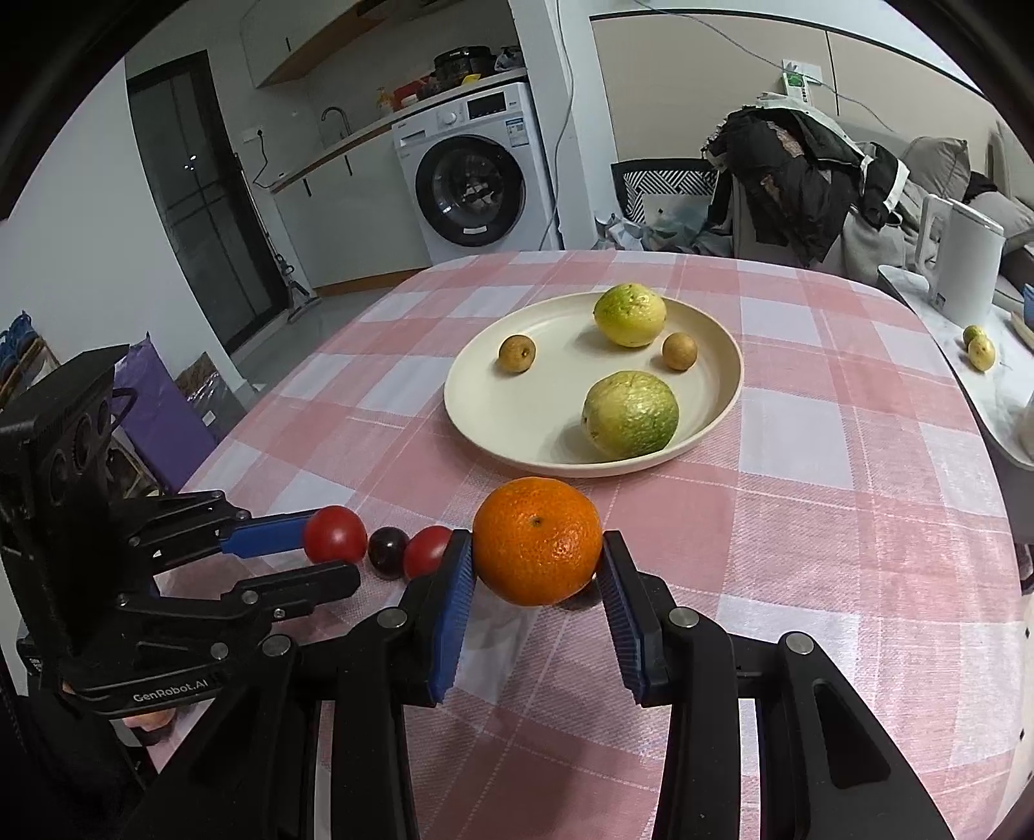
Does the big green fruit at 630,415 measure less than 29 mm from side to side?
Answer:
No
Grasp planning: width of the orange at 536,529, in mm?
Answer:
About 37 mm
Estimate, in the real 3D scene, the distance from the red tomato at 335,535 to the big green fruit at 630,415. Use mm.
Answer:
About 142 mm
